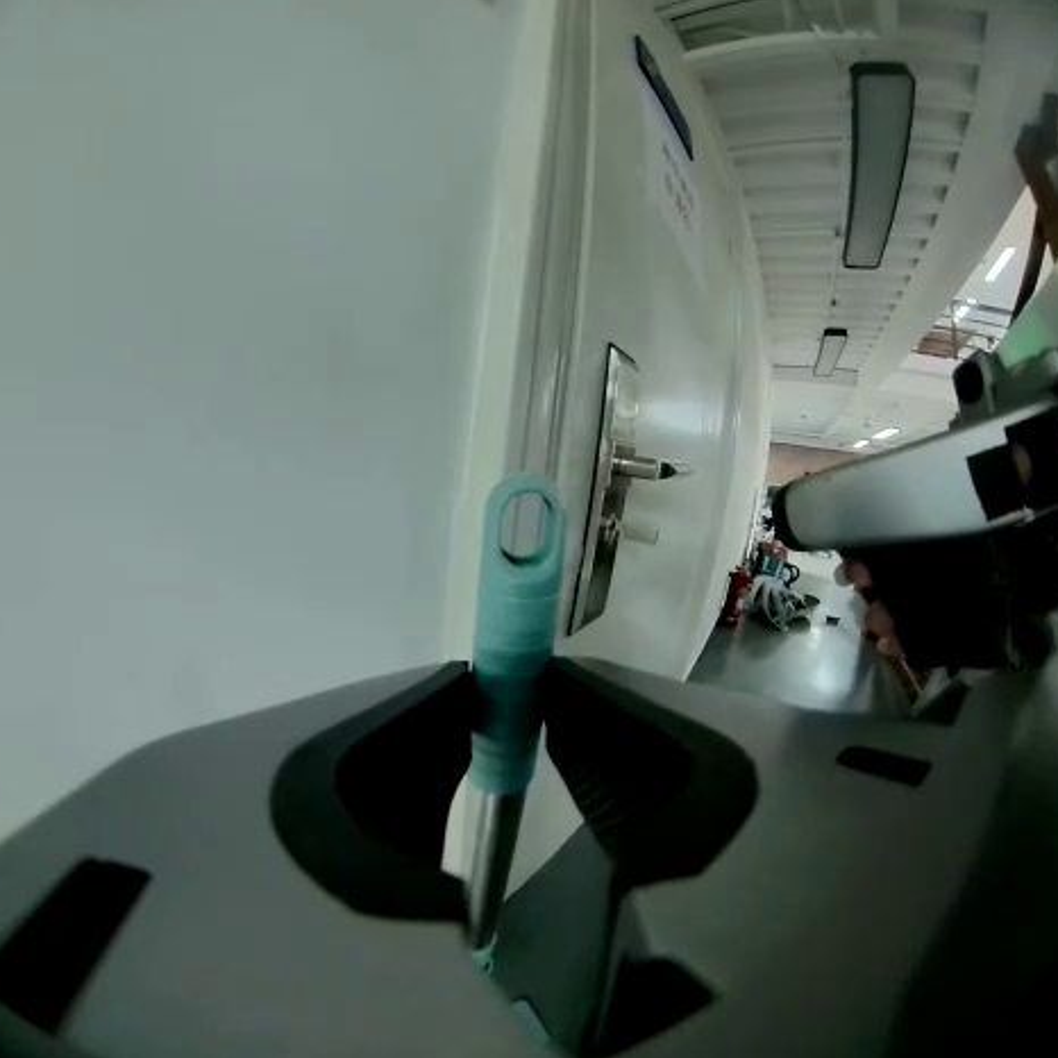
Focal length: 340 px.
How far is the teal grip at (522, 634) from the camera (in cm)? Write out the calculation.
Physical span ≈ 2.3 cm
Edge pixels: (475, 631), (552, 637)
Span in the image = √((552 − 475)² + (637 − 631)²) = 77 px
Depth = focal length × physical span ÷ span in the image = 340 × 2.3 ÷ 77 = 10.2 cm
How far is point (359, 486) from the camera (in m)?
0.170
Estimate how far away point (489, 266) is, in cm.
20.5
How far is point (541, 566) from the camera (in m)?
0.095
